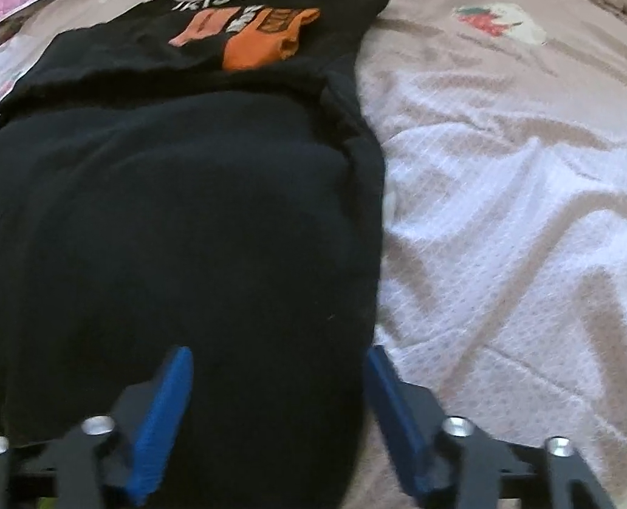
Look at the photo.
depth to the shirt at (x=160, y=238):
6.4 inches.
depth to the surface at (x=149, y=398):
3.2 inches.
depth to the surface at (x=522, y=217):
6.1 inches.
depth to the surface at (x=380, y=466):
4.6 inches.
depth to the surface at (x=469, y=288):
5.6 inches.
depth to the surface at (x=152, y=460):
2.7 inches.
